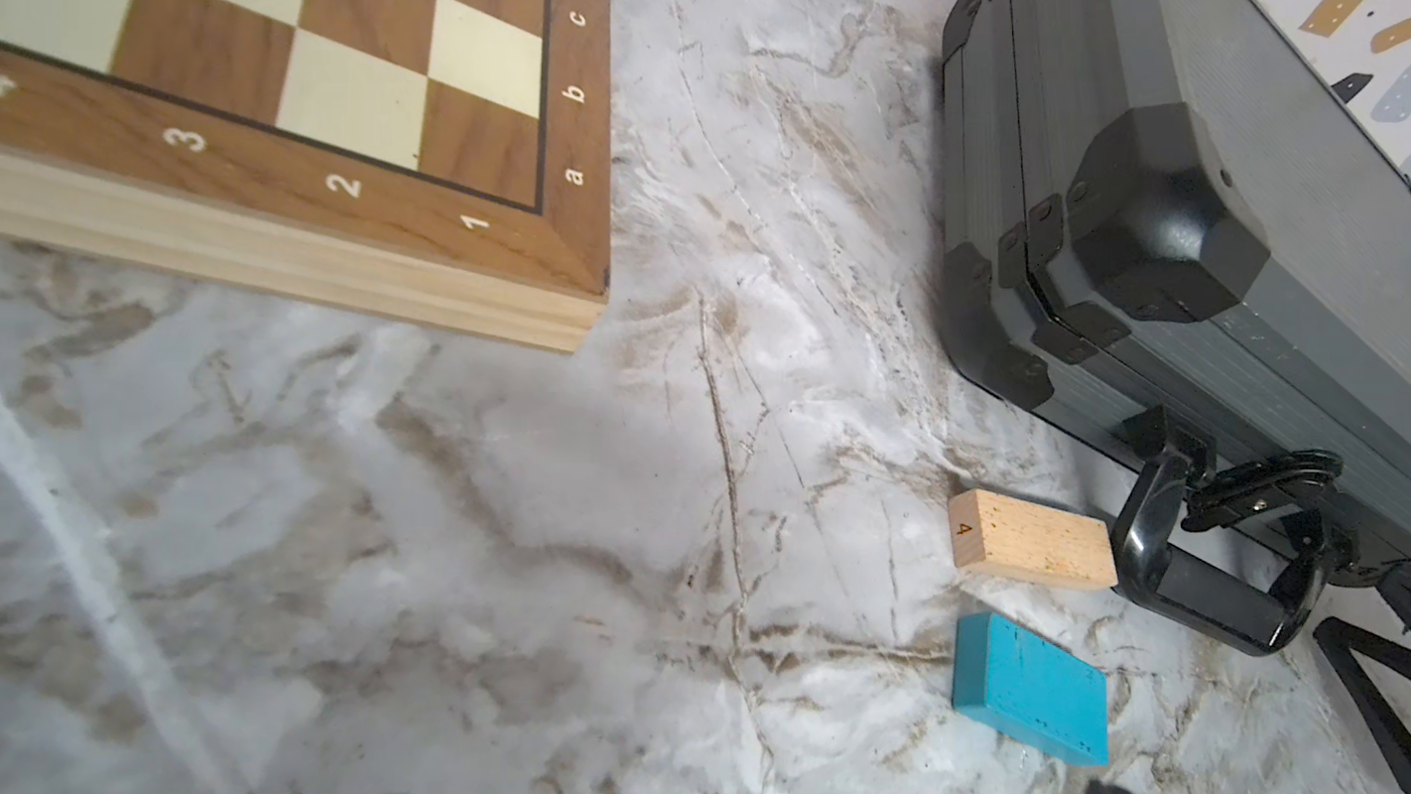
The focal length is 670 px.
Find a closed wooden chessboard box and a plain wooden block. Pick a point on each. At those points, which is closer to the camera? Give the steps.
Closed wooden chessboard box: pixel (273, 33), depth ≈ 13.9 cm
Plain wooden block: pixel (1030, 541), depth ≈ 24.1 cm
Depths: 13.9 < 24.1
Closer: closed wooden chessboard box
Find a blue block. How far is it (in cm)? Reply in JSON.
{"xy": [1030, 690], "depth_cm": 21.6}
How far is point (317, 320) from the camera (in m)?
0.154
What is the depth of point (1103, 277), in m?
0.215
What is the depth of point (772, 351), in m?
0.225
